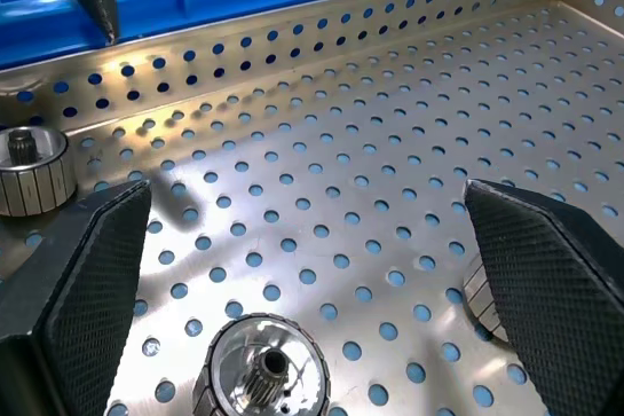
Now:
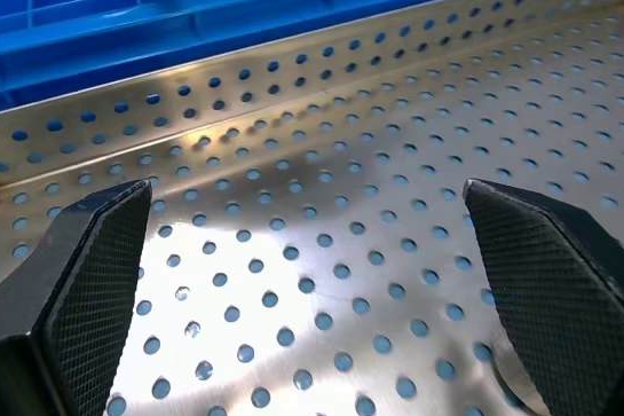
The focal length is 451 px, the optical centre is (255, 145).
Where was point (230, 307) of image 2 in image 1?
[215, 269]
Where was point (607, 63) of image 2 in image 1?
[544, 48]
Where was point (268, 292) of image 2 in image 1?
[251, 254]
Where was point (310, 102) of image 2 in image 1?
[280, 79]
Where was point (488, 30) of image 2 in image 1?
[440, 16]
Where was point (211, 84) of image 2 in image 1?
[185, 58]
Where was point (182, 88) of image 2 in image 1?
[157, 61]
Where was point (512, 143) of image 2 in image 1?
[468, 116]
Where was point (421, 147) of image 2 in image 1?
[388, 120]
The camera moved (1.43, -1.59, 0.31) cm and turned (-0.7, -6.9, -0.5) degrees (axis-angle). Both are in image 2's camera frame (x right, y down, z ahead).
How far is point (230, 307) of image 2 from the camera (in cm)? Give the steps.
Same point in image 1: (215, 269)
Lens distortion: small
With the camera's turn undone = (215, 269) rotated by (0.7, 6.9, 0.5) degrees = (268, 263)
Shift in y = 263 − 307 = -44 px
Pixels from centre = 263 − 145 = 118 px
Depth = (focal length × move down − pixels from centre × move ahead) ÷ shift = (451 × (-1.59) − 118 × 0.31) ÷ (-44) = (-717.09 − 36.58) ÷ (-44) = -753.67 ÷ (-44) = 17.1 cm
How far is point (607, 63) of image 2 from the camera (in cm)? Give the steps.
Same point in image 1: (544, 48)
Lens distortion: too large to triangulate
Depth by eye ≈ 25.0 cm
